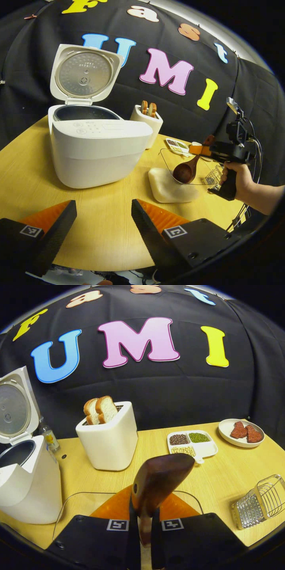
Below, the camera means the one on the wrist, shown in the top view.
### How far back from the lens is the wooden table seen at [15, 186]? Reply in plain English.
6.8 in or so.

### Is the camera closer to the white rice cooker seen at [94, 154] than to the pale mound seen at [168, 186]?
Yes.

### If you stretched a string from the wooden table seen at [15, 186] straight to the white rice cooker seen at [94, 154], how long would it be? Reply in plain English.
Roughly 9.6 in.

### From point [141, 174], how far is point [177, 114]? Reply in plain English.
Around 25.7 in.

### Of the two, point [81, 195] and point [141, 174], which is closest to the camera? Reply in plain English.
Closer: point [81, 195]

